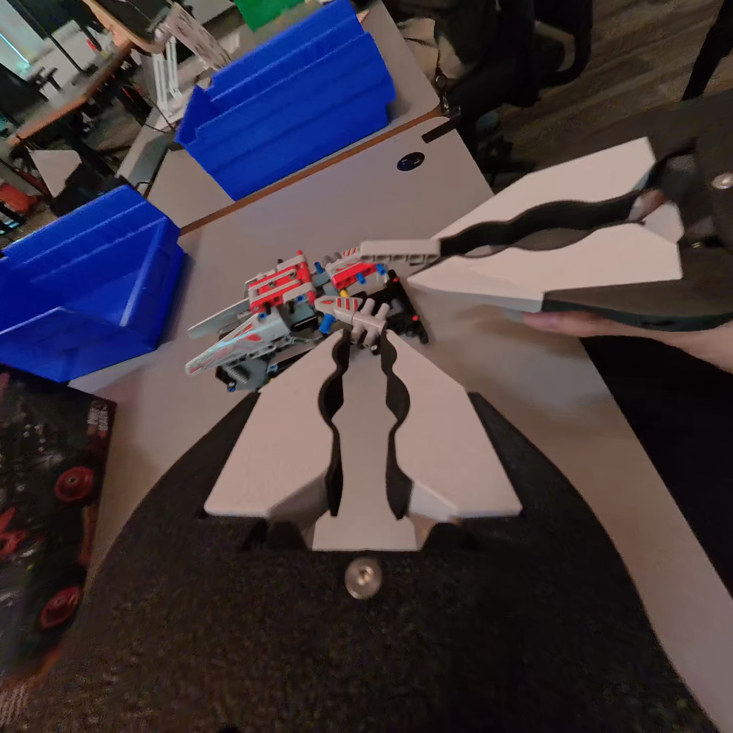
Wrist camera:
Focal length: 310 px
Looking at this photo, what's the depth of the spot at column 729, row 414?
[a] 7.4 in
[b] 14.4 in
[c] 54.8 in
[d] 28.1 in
a
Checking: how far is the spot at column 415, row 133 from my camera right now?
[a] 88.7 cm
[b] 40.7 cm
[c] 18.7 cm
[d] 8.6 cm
b
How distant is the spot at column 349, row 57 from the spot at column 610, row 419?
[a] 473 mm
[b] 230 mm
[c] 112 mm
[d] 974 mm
a
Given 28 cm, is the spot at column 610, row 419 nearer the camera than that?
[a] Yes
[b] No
a
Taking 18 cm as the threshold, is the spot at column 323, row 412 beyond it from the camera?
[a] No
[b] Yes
a
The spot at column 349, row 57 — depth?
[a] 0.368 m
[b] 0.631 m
a
